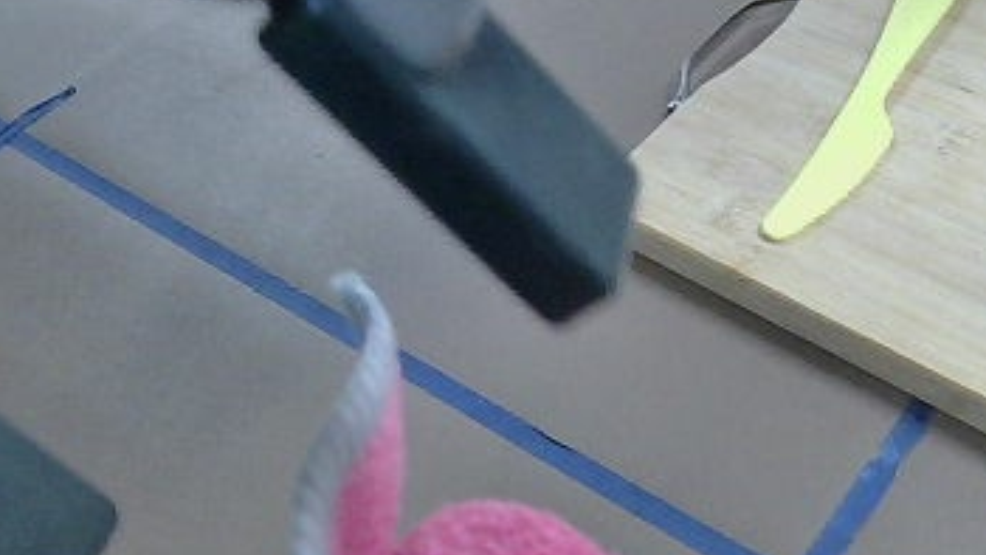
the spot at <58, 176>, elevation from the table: 0 in
